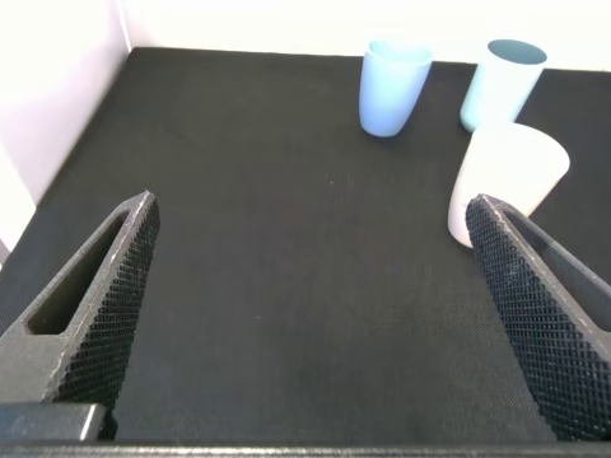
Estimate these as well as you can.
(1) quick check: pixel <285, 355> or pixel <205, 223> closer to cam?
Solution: pixel <285, 355>
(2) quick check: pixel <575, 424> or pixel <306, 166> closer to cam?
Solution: pixel <575, 424>
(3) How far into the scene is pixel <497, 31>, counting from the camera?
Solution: 65.7 cm
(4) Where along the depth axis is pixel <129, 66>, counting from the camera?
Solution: 62.8 cm
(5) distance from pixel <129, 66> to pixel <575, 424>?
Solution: 70.2 cm
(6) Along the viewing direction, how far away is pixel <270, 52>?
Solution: 67.8 cm
